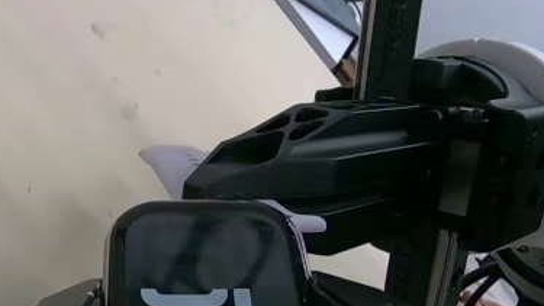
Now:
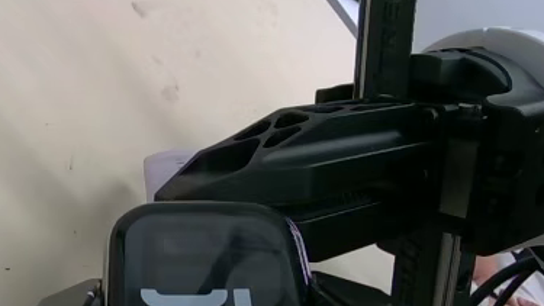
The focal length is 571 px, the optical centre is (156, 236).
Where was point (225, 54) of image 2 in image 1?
[186, 71]
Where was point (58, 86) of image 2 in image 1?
[17, 108]
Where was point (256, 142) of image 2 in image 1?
moved
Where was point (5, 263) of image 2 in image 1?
out of view
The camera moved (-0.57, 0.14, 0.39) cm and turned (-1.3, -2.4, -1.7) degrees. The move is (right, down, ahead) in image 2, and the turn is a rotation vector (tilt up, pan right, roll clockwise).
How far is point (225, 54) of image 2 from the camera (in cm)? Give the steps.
Match in image 1: (186, 71)
Lens distortion: small
Corrected for the turn = (186, 71) rotated by (1.3, 2.4, 1.7) degrees = (215, 58)
Disparity in x = 215 - 225 = -10 px
Pixels from centre = 215 - 156 = 59 px
Depth = (focal length · move right - pixels from centre · move ahead) / disparity = (571 · (-0.57) - 59 · 0.39) / (-10) = (-325.47 - 23.01) / (-10) = -348.48 / (-10) = 34.8 cm
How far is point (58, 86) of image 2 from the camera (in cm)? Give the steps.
Match in image 1: (17, 108)
Lens distortion: small
Corrected for the turn = (17, 108) rotated by (1.3, 2.4, 1.7) degrees = (45, 92)
Disparity in x = 45 - 58 = -13 px
Pixels from centre = 45 - 156 = -111 px
Depth = (focal length · move right - pixels from centre · move ahead) / disparity = (571 · (-0.57) - (-111) · 0.39) / (-13) = (-325.47 - (-43.29)) / (-13) = -282.18 / (-13) = 21.7 cm
